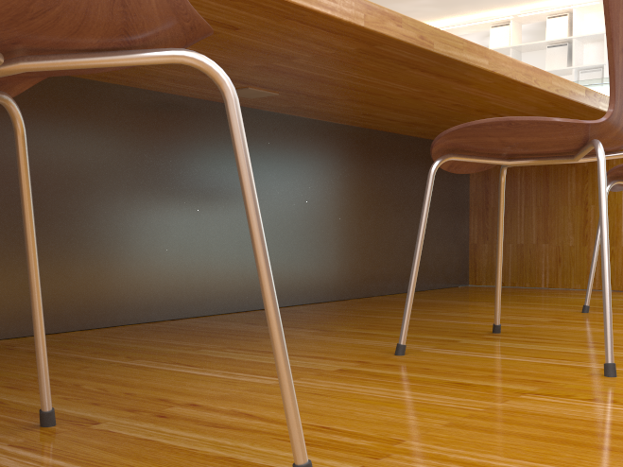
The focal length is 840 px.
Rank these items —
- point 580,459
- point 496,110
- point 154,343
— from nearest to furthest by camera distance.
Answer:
point 580,459 → point 154,343 → point 496,110

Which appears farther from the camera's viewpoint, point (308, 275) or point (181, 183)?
point (308, 275)

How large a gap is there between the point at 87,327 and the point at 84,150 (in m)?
0.39

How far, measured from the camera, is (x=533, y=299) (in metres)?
2.71

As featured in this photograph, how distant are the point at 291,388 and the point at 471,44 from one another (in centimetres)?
122

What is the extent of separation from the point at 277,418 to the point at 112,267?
104 centimetres

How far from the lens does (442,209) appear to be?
3.22 meters

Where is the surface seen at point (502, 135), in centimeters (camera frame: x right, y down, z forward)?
(31, -16, 140)

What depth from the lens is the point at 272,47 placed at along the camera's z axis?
157cm

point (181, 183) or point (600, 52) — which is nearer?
point (181, 183)

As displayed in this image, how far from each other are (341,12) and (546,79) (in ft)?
2.92

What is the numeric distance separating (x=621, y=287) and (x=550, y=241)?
0.31 meters

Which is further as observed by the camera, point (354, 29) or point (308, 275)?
point (308, 275)

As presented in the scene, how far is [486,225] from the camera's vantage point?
11.0 feet

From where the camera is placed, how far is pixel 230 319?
6.79 ft

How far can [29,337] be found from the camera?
1.73 meters

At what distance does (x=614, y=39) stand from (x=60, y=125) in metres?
1.11

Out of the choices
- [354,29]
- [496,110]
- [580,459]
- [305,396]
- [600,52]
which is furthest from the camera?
[600,52]

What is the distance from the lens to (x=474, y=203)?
11.1 feet

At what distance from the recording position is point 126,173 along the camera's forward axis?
1945 millimetres

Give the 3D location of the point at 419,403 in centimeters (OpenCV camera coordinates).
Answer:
(14, 21, 106)

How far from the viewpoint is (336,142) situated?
8.66 ft

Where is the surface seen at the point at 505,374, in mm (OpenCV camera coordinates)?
(292, 214, 1272)
